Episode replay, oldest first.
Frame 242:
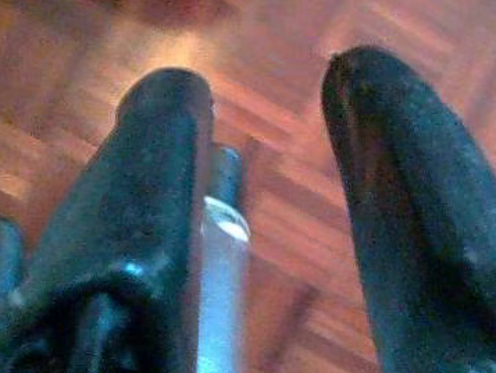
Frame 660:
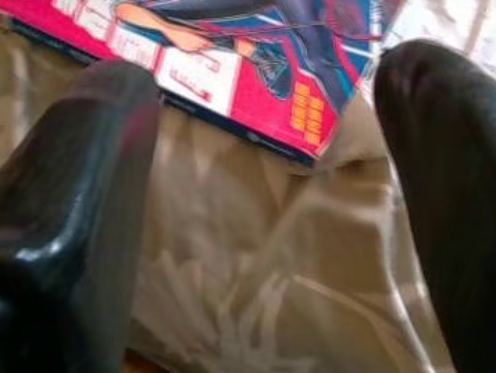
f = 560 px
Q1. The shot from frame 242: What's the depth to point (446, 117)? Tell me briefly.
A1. The camera sees point (446, 117) at a depth of 6.9cm.

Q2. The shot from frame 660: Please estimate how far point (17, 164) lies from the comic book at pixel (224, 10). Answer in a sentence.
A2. Taking depth into account, point (17, 164) and the comic book at pixel (224, 10) are 27.9cm apart.

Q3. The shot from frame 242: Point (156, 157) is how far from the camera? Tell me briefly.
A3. Along the camera's viewing axis, point (156, 157) is 6.6cm out.

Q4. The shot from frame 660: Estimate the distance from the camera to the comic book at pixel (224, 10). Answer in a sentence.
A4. The estimated depth of the comic book at pixel (224, 10) from the camera is 32.5cm.

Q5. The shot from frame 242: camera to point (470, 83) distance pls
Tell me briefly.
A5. From the lens, point (470, 83) is about 69.4cm away.

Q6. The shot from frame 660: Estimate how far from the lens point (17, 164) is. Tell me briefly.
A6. The camera is separated from point (17, 164) by 6.5cm.

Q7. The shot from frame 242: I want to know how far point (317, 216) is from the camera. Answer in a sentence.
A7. The distance from the camera to point (317, 216) comes out to 69.9cm.

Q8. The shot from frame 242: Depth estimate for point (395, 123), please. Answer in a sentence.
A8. Relative to the camera, point (395, 123) sits at a depth of 6.9cm.

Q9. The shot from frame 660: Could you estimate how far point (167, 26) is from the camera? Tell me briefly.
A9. Point (167, 26) sits 31.9cm from the camera.

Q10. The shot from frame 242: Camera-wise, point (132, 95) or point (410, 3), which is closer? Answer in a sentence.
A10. Of point (132, 95) and point (410, 3), the one in front from the camera's view is point (132, 95).

